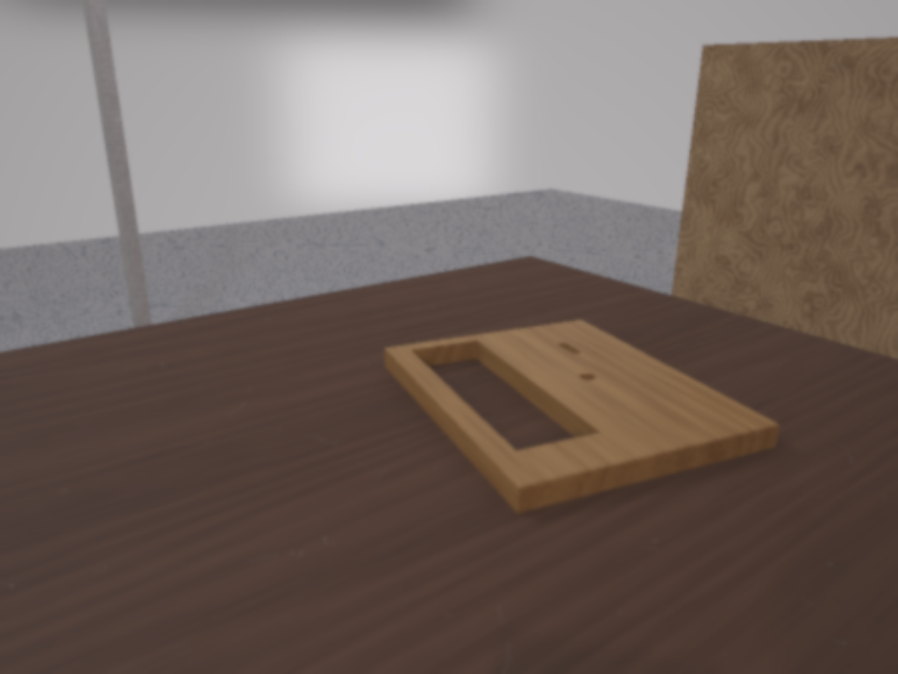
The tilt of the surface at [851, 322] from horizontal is 90 deg.
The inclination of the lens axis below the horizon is 20 deg.
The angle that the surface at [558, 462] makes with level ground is 0 deg.
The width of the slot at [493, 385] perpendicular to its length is 3.3 cm.
